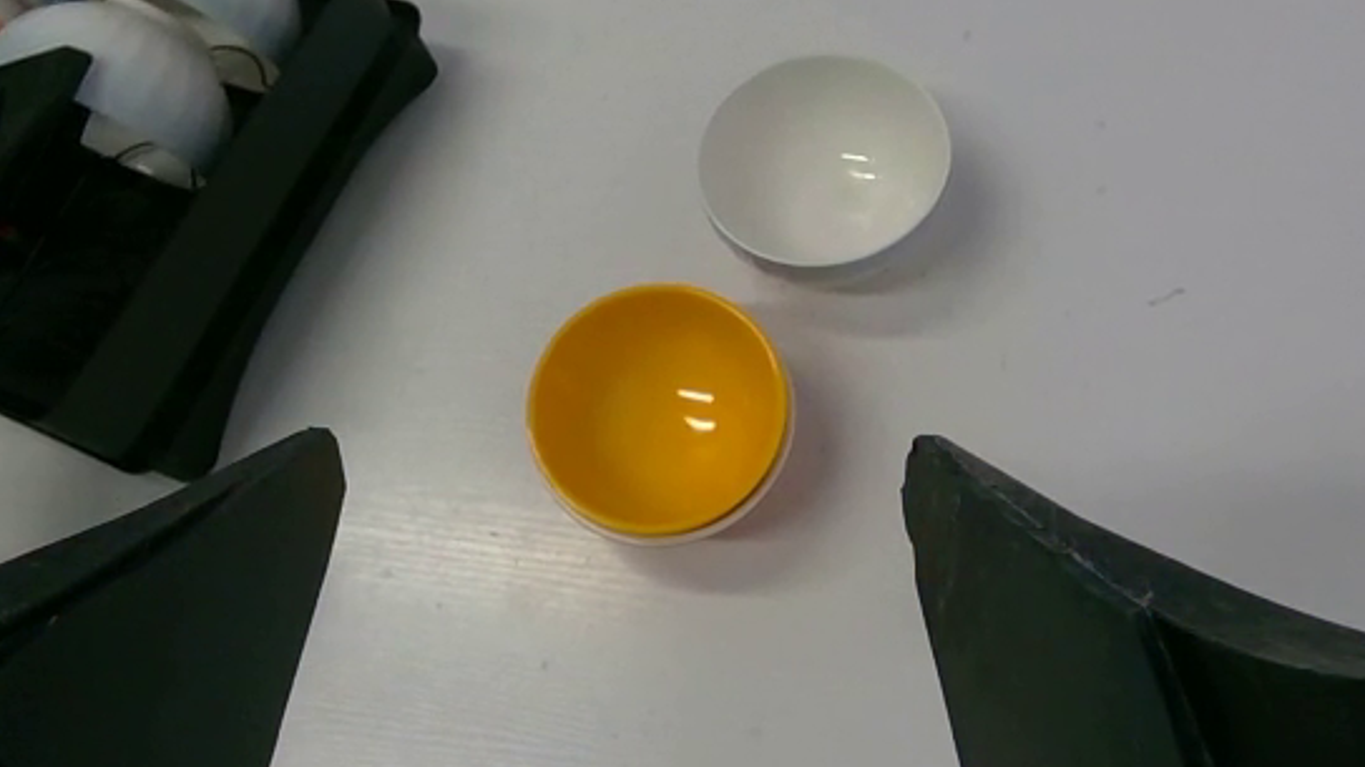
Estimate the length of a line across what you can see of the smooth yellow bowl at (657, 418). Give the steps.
Physical size ≈ 11.2 cm
Opposite edges: (529, 411), (788, 411)
Size in pixels = 788 − 529 = 259 px
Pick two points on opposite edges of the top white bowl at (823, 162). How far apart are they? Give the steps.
Physical size ≈ 11.6 cm
Opposite edges: (700, 167), (948, 167)
Size in pixels = 948 − 700 = 248 px
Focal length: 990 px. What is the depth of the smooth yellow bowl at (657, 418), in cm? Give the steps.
Distance = focal length × physical size / size in pixels = 990 × 11.2 / 259 = 42.8 cm
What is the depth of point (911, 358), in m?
0.482
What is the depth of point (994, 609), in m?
0.108
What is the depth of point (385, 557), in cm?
48.9
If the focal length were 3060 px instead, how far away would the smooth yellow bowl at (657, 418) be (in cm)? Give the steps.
Distance = focal length × physical size / size in pixels = 3060 × 11.2 / 259 = 132.3 cm
